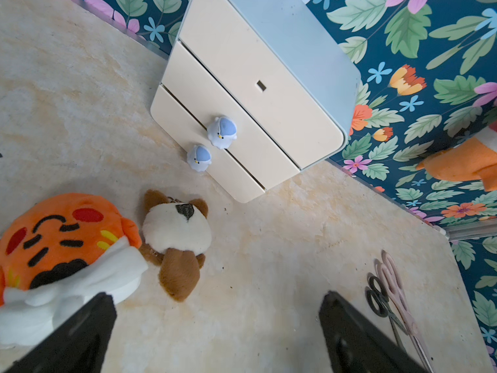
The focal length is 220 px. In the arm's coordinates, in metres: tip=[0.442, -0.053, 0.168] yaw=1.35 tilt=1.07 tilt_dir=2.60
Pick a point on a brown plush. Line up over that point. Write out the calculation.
Brown plush: at (178, 240)
Where the gripper would land: (142, 306)
Offset right in the image ≈ 0.017 m
Offset up in the image ≈ 0.053 m
Image right, in the arm's axes = (cos(yaw), sin(yaw)) = (cos(1.35), sin(1.35)) = (0.219, 0.976)
Image up, in the arm's axes = (-sin(yaw), cos(yaw)) = (-0.976, 0.219)
Move = offset right × image right + offset up × image up = 0.017 × (0.219, 0.976) + 0.053 × (-0.976, 0.219) = (-0.048, 0.028) m
Target = tip + move = (0.442, -0.053) + (-0.048, 0.028) = (0.394, -0.025) m
Length of the move = √((-0.048)² + 0.028²) = 0.056 m
Lined up already (within 0.02 m)? 0.056 ≥ 0.02, so no
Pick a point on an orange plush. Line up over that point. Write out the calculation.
Orange plush: at (61, 249)
Where the gripper would land: (142, 306)
Offset right in the image ≈ -0.072 m
Offset up in the image ≈ 0.030 m
Image right, in the arm's axes = (cos(yaw), sin(yaw)) = (cos(1.35), sin(1.35)) = (0.219, 0.976)
Image up, in the arm's axes = (-sin(yaw), cos(yaw)) = (-0.976, 0.219)
Move = offset right × image right + offset up × image up = -0.072 × (0.219, 0.976) + 0.030 × (-0.976, 0.219) = (-0.045, -0.064) m
Target = tip + move = (0.442, -0.053) + (-0.045, -0.064) = (0.397, -0.117) m
Length of the move = √((-0.045)² + (-0.064)²) = 0.078 m
Lined up already (within 0.02 m)? 0.078 ≥ 0.02, so no
